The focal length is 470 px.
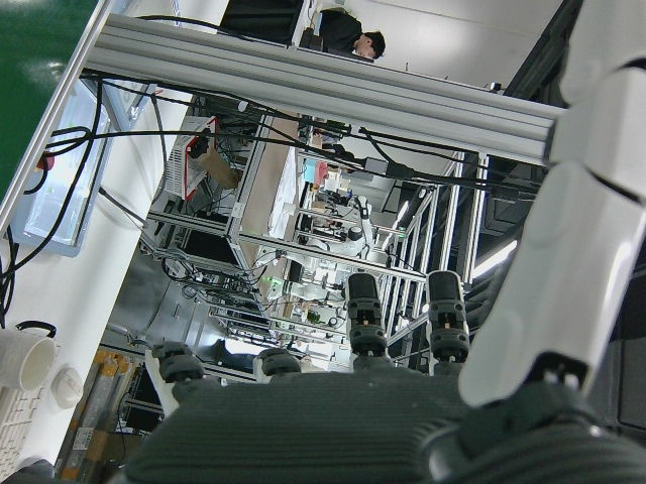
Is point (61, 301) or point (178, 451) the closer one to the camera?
point (178, 451)

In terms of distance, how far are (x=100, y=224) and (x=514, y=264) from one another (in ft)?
3.32

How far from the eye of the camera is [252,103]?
1.717ft

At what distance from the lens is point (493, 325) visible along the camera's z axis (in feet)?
0.30

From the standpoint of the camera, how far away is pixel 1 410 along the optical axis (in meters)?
0.77

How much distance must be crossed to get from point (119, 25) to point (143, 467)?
558mm

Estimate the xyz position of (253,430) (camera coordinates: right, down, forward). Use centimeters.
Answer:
(-1.4, 3.6, 9.1)

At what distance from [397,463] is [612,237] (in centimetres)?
5.5

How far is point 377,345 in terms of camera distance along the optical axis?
219mm

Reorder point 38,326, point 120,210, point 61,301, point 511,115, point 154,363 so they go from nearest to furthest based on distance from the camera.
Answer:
point 154,363, point 511,115, point 38,326, point 61,301, point 120,210

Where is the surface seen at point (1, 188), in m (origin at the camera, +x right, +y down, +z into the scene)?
(-0.208, -0.037, 0.301)

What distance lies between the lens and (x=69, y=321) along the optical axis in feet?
3.05

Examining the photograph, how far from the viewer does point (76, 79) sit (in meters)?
0.36

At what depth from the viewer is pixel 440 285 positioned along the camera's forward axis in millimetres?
231

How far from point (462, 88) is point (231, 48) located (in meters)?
0.26

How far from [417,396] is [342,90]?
1.497 feet

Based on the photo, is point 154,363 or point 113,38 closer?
point 154,363

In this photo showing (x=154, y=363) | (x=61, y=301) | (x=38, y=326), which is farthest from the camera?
(x=61, y=301)

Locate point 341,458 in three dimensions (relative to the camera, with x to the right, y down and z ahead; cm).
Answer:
(0.3, 4.0, 8.7)

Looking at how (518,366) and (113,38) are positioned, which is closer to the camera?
(518,366)

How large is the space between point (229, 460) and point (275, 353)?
0.14 metres

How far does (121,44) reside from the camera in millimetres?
516

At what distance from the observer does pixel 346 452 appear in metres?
0.09
